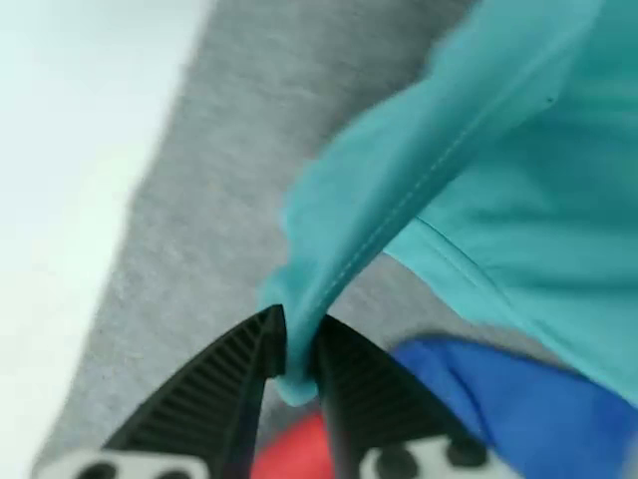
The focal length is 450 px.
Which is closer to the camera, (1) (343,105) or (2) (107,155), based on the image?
(1) (343,105)

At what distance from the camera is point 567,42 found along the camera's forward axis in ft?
0.621

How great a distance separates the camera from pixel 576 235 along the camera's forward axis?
20.3 cm

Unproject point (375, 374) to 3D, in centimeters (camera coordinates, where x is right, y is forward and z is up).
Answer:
(1.3, 10.0, -3.0)

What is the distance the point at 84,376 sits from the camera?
416mm

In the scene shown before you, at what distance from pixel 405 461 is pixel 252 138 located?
10.00 inches

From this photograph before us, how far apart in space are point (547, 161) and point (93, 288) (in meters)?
0.355

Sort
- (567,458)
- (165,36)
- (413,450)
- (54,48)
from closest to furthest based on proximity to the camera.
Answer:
1. (413,450)
2. (567,458)
3. (54,48)
4. (165,36)

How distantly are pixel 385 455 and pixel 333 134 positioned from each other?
0.717ft

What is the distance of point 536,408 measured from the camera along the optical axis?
227 millimetres

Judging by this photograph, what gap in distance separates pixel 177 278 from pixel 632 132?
29.5 cm

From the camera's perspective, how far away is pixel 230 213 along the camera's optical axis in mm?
314

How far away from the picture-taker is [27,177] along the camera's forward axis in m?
0.293

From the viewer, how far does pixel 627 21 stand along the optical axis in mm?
183

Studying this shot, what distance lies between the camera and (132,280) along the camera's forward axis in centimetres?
37.0

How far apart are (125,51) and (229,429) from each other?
0.283m

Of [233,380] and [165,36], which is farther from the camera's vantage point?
[165,36]

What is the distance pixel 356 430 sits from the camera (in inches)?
3.33

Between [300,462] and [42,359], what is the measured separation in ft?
0.888

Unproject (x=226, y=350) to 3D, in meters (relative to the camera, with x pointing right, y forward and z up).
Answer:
(-0.022, 0.108, -0.027)

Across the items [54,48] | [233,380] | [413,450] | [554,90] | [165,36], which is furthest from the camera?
[165,36]

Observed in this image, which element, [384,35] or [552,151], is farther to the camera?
[384,35]

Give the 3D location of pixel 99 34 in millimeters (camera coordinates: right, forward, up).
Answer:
(-133, 275, 125)
